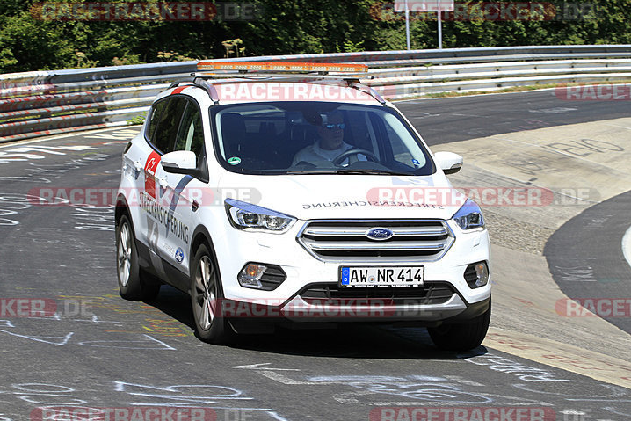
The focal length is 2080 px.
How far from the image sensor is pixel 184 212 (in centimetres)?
1594

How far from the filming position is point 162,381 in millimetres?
12780

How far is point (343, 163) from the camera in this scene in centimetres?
1609

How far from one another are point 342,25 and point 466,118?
2611 centimetres

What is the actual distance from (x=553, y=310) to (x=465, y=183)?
1359 cm

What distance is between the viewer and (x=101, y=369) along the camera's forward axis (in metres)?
13.3

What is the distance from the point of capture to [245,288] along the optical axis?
46.6 ft

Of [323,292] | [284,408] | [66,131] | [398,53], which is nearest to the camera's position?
[284,408]

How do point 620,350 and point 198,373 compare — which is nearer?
point 198,373

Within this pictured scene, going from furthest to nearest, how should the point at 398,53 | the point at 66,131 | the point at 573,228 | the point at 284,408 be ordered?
the point at 398,53
the point at 66,131
the point at 573,228
the point at 284,408

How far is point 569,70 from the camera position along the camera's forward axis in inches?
2724

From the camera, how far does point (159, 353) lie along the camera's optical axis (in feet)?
47.1

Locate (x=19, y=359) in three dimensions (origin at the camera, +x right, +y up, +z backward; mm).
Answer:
(-1927, -973, -13541)

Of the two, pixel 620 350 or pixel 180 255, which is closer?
pixel 180 255

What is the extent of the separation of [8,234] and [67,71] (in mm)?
18842

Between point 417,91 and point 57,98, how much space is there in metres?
20.6

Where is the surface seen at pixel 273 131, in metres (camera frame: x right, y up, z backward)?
(-0.33, 0.62, -16.32)

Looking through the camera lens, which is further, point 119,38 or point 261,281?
point 119,38

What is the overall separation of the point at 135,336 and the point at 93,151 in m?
24.1

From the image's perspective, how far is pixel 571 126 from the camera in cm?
5018

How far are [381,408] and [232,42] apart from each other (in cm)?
5429

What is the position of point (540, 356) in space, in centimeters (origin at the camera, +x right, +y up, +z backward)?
(171, -111, -1579)

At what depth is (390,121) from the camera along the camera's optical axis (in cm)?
1738
